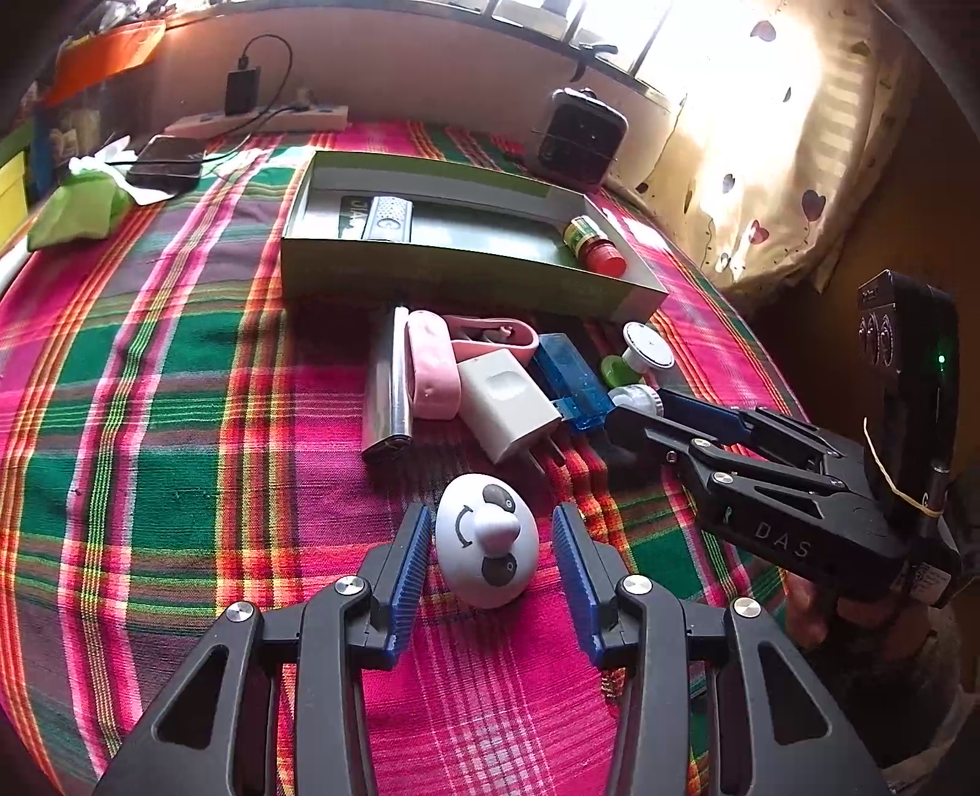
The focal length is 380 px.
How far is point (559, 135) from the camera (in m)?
0.375
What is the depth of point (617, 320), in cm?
24.7
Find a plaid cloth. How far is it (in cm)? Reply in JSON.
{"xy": [184, 380], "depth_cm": 12.2}
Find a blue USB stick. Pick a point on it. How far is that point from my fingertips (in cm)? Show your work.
Where the fingertips would meet: pixel (488, 514), depth ≈ 13.1 cm
Blue USB stick: pixel (570, 386), depth ≈ 17.2 cm
Forward = object depth − fingertip depth = 17.2 − 13.1 = 4.1 cm
Right of the fingertips ≈ 3.8 cm
Down from the fingertips ≈ -4.8 cm
Total distance = √(forward² + right² + down²) = √(4.1² + 3.8² + (-4.8)²) = 7.4 cm
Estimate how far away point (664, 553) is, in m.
0.153
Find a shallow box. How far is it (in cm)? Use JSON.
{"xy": [472, 270], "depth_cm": 18.2}
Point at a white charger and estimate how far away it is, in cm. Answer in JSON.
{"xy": [509, 408], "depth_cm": 14.5}
